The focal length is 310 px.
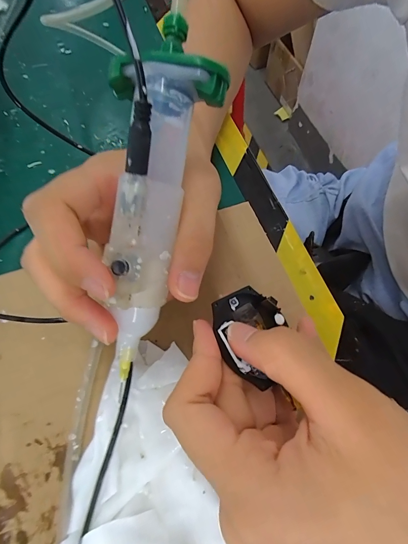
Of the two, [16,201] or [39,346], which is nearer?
[39,346]

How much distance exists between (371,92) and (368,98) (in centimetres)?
2.3

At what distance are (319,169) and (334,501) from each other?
1.201 metres

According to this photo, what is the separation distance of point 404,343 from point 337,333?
168mm

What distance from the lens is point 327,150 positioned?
3.709 feet

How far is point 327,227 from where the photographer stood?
41.8cm

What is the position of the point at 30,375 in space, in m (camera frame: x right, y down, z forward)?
(-0.102, 0.061, 0.181)

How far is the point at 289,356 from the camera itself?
0.359 feet

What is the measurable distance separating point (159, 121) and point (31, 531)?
0.646 ft

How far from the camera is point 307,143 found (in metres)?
1.201

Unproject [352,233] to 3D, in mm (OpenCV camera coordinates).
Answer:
(180, -46, 375)

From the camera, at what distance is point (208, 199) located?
0.150 meters

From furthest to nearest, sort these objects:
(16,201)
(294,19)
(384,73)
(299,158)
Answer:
(299,158)
(384,73)
(294,19)
(16,201)

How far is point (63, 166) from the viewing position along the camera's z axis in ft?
0.837

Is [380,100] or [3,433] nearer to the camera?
[3,433]

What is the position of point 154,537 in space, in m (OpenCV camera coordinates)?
(-0.021, 0.113, 0.132)

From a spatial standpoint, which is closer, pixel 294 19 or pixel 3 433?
pixel 3 433

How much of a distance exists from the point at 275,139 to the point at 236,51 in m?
1.148

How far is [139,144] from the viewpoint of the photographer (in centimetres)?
11.5

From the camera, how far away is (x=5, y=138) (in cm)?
27.0

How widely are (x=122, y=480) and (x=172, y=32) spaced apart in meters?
0.196

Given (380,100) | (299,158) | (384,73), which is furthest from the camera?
(299,158)

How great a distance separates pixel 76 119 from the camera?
28.0 cm
